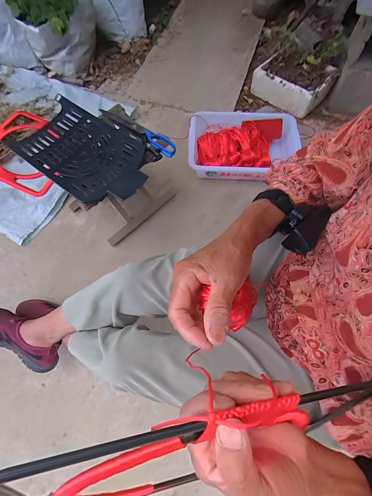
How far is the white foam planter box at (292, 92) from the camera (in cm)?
110.4
